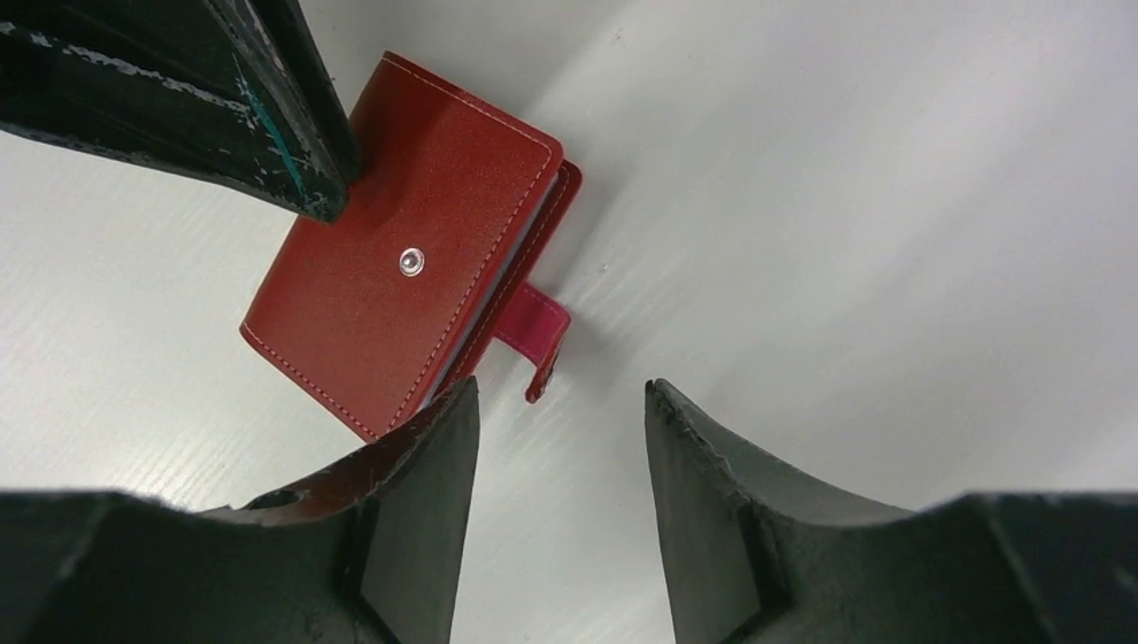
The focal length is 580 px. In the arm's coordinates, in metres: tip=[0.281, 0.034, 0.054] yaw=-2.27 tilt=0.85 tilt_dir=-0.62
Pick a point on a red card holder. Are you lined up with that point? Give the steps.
Red card holder: at (392, 291)
Where the gripper would land if it went straight down: (574, 367)
Offset right in the image ≈ -0.052 m
Offset up in the image ≈ 0.025 m
Image right, in the arm's axes = (cos(yaw), sin(yaw)) = (cos(-2.27), sin(-2.27)) = (-0.644, -0.765)
Image up, in the arm's axes = (-sin(yaw), cos(yaw)) = (0.765, -0.644)
Move = offset right * image right + offset up * image up = -0.052 * (-0.644, -0.765) + 0.025 * (0.765, -0.644) = (0.053, 0.024) m
New position = tip + move = (0.281, 0.034) + (0.053, 0.024) = (0.334, 0.058) m
Distance to move = sqrt(0.053^2 + 0.024^2) = 0.058 m
Lined up (within 0.02 m)? 0.058 >= 0.02, so no
